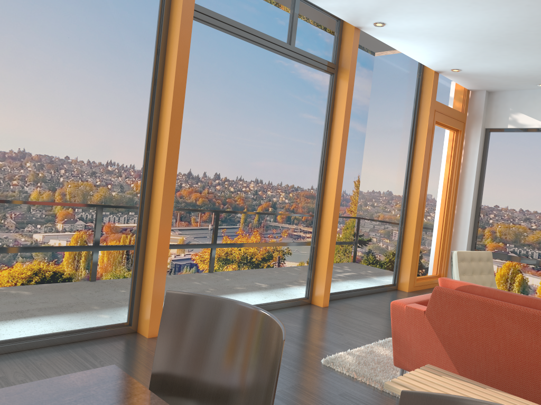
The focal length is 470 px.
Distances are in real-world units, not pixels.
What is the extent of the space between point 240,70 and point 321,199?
1.78m

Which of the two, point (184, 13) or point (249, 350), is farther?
point (184, 13)

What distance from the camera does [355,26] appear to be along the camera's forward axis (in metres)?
5.17

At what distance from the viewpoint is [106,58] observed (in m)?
3.42

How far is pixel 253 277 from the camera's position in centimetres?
472

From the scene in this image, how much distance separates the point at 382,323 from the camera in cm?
487

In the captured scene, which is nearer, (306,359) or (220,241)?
(306,359)

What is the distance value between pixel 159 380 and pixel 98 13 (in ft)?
9.40

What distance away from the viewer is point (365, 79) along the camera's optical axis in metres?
5.75

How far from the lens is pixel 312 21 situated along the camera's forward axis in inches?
195

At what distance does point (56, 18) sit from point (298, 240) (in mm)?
3134

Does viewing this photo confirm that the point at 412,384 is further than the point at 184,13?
No

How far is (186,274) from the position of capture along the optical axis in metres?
4.13

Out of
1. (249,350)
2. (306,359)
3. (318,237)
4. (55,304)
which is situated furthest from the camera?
(318,237)

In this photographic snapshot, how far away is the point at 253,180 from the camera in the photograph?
459 centimetres

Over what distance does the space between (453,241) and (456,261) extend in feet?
9.39

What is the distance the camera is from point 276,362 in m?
1.10

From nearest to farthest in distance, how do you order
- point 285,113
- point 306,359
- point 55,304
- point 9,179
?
point 9,179 → point 55,304 → point 306,359 → point 285,113

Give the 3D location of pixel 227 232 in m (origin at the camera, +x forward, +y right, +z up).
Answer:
(4.42, -0.40, -0.32)

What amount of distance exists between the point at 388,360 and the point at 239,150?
2.24 metres

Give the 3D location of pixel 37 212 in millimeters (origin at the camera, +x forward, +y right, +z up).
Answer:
(3193, -1586, -94)

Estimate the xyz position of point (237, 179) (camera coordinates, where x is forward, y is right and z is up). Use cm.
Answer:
(443, -31, 18)

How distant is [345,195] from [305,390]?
3.02 metres
